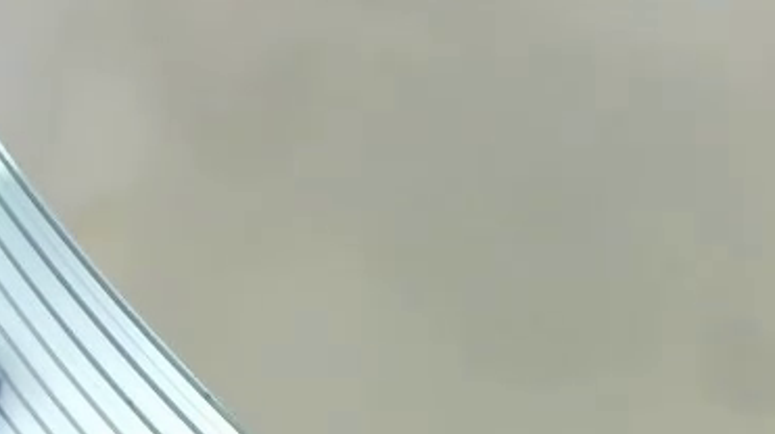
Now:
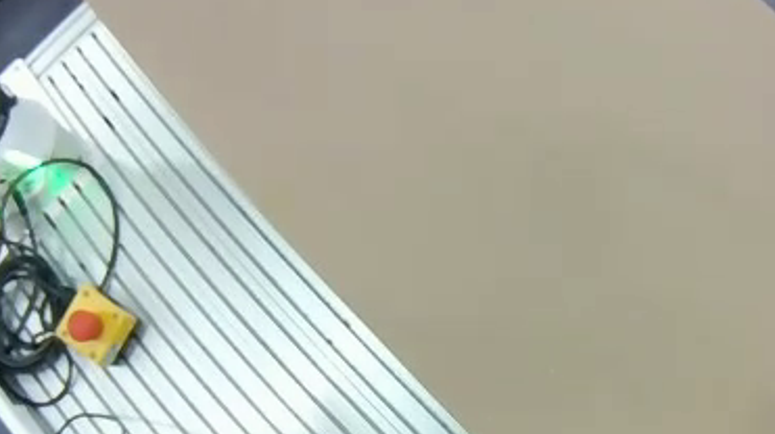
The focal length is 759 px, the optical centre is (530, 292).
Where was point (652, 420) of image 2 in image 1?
out of view
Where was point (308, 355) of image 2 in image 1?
[185, 416]
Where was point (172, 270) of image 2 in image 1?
[22, 310]
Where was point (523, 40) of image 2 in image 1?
out of view
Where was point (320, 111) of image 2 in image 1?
[145, 88]
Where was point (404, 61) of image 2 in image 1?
[257, 2]
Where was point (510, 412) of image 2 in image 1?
out of view
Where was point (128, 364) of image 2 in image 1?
out of view
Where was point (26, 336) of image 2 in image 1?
out of view
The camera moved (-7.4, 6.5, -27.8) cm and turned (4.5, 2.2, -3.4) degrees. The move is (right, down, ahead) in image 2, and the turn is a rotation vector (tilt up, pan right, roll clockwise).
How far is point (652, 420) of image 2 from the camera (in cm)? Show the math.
Match in image 1: out of view, so can't triangulate
Depth by eye ~ 76.0 cm
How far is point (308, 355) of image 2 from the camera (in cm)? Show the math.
Match in image 1: (185, 416)
Lens distortion: too large to triangulate
Depth by eye ~ 88.2 cm
